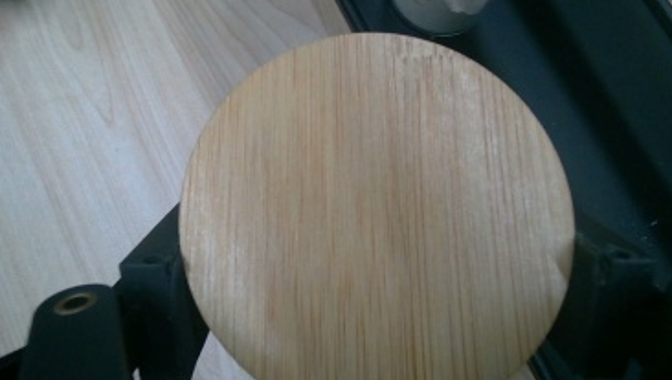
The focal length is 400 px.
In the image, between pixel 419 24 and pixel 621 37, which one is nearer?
pixel 419 24

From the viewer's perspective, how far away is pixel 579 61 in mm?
244

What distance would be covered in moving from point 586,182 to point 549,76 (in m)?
0.066

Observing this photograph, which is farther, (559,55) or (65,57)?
(559,55)

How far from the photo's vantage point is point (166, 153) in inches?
8.34

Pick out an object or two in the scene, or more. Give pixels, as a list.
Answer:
- lid (379, 217)

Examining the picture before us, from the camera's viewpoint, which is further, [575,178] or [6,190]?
[575,178]

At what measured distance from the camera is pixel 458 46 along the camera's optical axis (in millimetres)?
234

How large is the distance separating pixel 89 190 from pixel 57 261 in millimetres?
38

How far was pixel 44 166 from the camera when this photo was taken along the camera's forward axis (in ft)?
0.664

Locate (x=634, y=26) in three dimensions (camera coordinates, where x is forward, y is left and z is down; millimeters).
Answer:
(255, -191, -105)

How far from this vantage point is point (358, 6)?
0.230m

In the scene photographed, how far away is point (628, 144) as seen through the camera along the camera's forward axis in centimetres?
23.5

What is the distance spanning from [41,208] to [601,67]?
0.327 metres

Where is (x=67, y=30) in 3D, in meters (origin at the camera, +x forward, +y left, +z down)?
(0.219, 0.152, -0.090)

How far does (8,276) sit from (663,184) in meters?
0.354

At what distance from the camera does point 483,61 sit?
0.234 m

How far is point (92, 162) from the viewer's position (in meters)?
0.206
